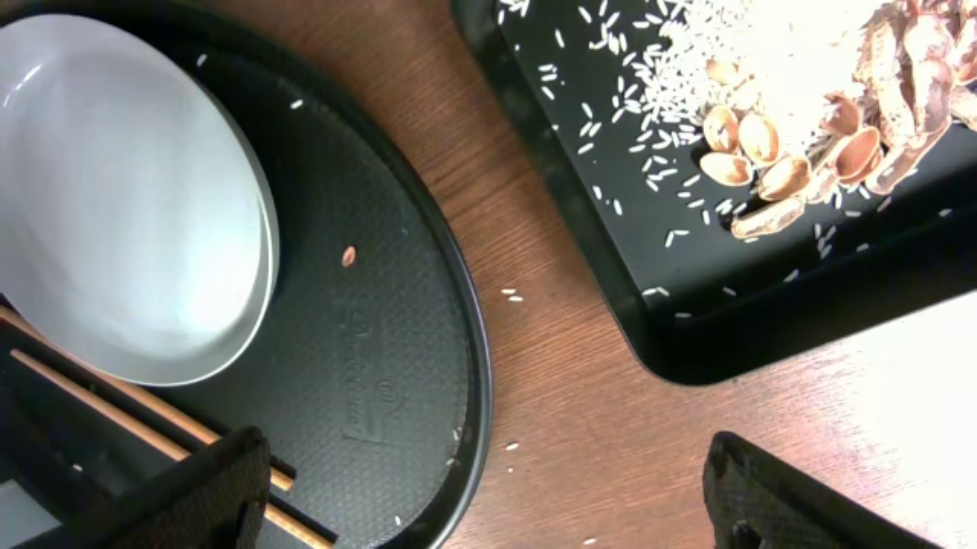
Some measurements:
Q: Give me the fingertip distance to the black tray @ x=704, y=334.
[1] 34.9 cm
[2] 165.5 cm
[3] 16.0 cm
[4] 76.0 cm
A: [3] 16.0 cm
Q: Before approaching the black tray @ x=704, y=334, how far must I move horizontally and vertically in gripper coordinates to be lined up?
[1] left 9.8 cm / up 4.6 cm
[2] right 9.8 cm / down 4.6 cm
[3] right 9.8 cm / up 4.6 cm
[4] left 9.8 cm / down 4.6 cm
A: [2] right 9.8 cm / down 4.6 cm
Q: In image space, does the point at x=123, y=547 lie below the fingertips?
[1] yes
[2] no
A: [1] yes
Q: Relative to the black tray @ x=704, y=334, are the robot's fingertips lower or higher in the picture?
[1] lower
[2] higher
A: [1] lower
